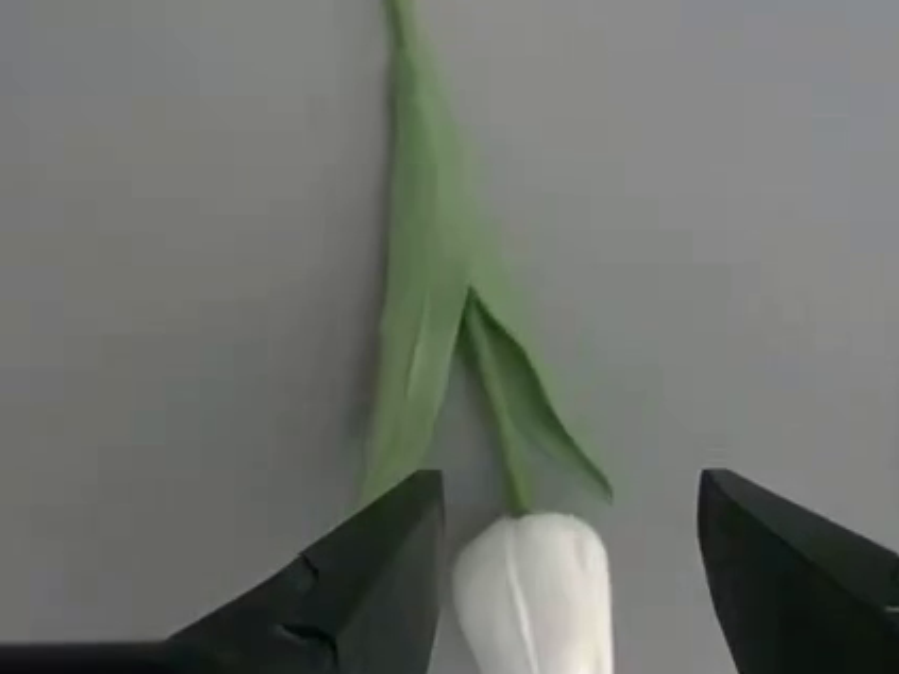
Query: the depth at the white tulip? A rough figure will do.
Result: 5 inches
